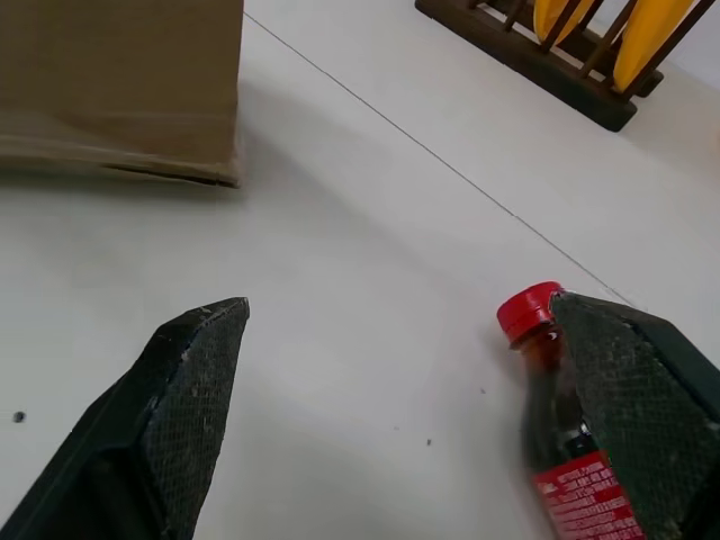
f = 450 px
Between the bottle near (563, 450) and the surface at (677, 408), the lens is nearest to the surface at (677, 408).
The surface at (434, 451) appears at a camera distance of one hundred fifty-four millimetres.
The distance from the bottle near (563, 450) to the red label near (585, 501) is fifteen millimetres.
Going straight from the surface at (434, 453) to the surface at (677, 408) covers one hundred two millimetres.
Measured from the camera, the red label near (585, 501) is one hundred thirty-four millimetres away.
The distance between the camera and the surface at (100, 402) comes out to sixty-three millimetres.
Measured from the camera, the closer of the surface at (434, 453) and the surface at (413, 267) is the surface at (434, 453).
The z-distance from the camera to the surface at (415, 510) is one hundred forty millimetres.
